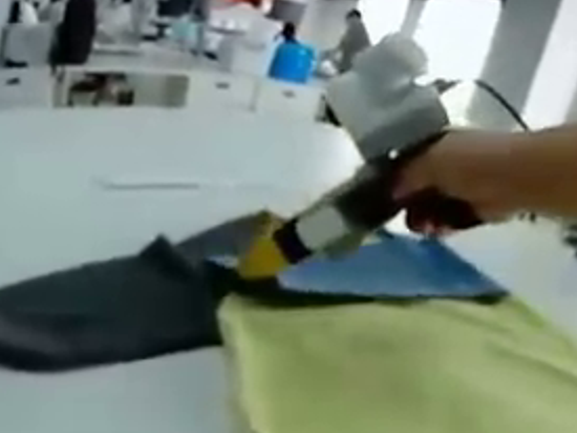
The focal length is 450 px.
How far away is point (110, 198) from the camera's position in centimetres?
51.2

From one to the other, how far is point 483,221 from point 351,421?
6.28 inches

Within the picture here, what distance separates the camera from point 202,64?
2773 mm

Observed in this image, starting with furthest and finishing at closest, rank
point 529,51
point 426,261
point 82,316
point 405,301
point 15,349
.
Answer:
point 529,51 > point 426,261 > point 405,301 > point 82,316 > point 15,349

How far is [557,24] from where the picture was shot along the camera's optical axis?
335.0 cm

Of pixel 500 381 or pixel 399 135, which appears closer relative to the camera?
pixel 399 135

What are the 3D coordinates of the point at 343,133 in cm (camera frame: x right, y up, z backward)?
(13.8, 22.5, -118.8)

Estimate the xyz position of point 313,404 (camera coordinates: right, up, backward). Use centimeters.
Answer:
(1.3, -11.3, -25.4)

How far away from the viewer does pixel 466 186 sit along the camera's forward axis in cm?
25.9

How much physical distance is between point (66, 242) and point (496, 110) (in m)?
4.35

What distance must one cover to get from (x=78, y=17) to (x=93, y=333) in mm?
2235

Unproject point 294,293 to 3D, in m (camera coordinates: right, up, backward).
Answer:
(0.005, -0.063, -0.368)

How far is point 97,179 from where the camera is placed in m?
0.57

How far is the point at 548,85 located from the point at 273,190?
4059 millimetres

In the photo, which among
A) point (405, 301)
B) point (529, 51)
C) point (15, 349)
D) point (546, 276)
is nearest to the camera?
point (15, 349)

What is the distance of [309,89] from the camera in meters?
2.63

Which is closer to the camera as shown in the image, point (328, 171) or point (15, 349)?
point (15, 349)

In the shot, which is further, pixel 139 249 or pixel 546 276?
pixel 546 276

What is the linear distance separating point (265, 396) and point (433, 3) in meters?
6.38

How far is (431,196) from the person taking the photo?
28.1 centimetres

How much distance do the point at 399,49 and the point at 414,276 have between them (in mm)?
252

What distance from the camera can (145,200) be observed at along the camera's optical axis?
52.1 centimetres

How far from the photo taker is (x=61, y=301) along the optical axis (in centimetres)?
30.6
